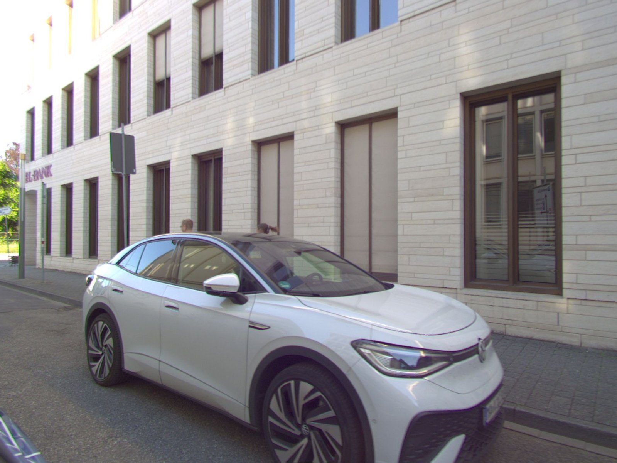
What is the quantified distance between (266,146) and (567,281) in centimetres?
642

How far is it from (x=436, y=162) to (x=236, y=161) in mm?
4947

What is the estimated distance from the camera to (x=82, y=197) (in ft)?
49.4

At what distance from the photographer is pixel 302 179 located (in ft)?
26.3

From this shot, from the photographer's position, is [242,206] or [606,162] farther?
[242,206]

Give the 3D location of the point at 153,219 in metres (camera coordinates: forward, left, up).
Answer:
(12.15, 4.91, 0.37)

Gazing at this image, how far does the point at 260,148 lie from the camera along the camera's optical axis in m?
9.05

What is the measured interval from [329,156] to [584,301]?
4672mm

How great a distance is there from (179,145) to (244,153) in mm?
2805

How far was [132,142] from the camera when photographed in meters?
9.09

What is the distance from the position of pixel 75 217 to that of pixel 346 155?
12.9 metres

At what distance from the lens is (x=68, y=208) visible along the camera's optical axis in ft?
54.6

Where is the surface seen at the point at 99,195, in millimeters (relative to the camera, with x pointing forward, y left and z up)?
(14047, 7642, 1268)

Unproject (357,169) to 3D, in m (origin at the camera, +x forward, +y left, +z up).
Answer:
(7.52, -0.96, 1.17)

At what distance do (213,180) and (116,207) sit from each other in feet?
16.4

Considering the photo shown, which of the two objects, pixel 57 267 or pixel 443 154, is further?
pixel 57 267

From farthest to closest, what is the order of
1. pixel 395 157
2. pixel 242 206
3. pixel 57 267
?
pixel 57 267
pixel 242 206
pixel 395 157

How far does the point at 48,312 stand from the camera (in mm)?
8272

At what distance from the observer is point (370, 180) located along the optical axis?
7274 mm

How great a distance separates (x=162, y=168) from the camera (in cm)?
1183

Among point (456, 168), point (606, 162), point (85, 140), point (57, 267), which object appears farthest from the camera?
point (57, 267)

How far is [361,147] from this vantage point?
7425mm

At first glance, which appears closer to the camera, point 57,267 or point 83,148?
point 83,148
